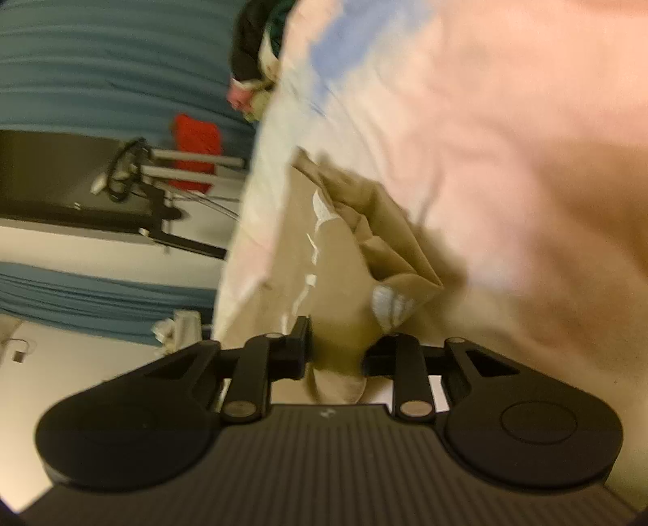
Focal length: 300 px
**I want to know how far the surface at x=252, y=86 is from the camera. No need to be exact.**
I'd say 101 cm.

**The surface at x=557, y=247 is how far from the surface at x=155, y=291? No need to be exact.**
About 201 cm.

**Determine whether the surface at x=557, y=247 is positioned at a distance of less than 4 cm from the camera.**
No.

